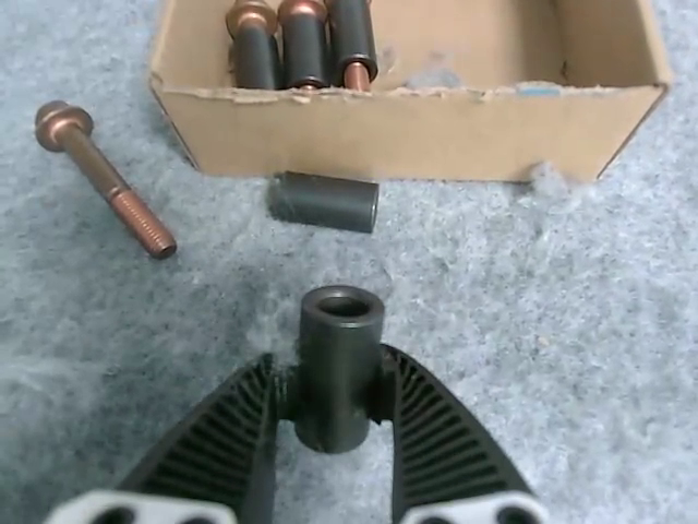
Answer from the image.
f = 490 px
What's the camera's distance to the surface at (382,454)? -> I'd estimate 14.4 centimetres.
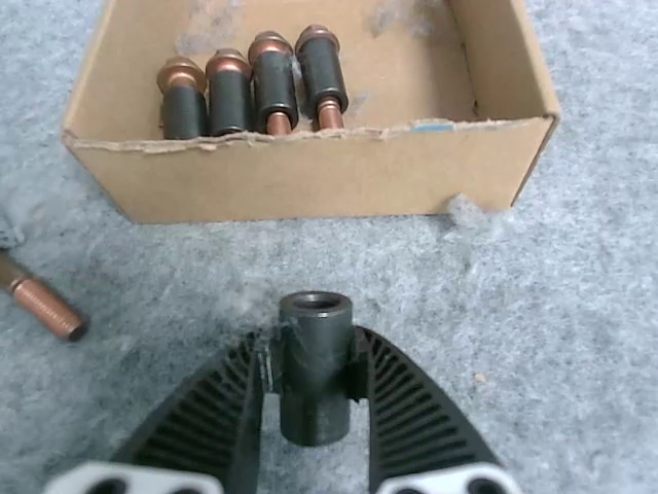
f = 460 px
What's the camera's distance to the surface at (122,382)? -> I'd estimate 14.9 centimetres.
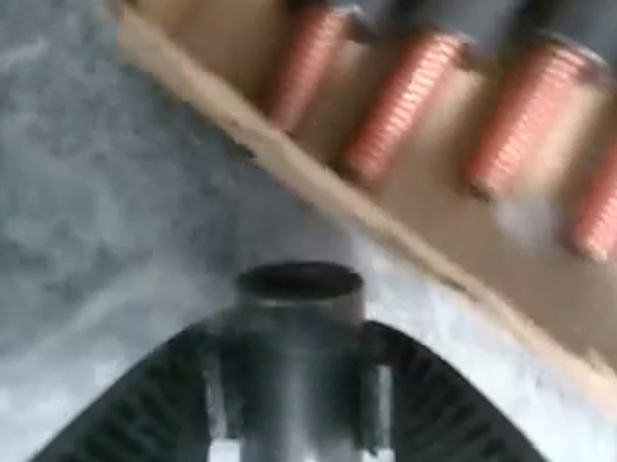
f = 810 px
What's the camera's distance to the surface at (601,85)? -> I'd estimate 14.6 centimetres.
